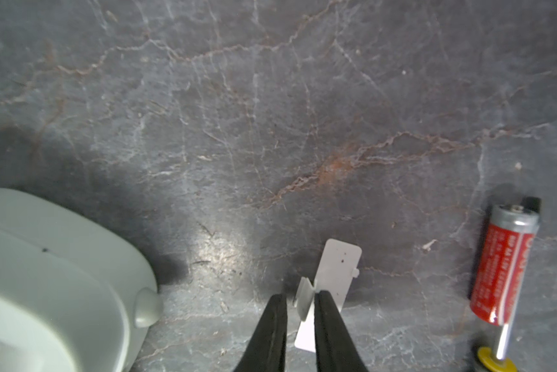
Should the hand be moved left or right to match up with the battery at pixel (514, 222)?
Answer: right
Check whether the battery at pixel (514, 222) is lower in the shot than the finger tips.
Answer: no
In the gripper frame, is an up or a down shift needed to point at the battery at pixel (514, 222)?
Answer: up
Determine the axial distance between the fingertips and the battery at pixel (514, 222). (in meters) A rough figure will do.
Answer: 0.01 m
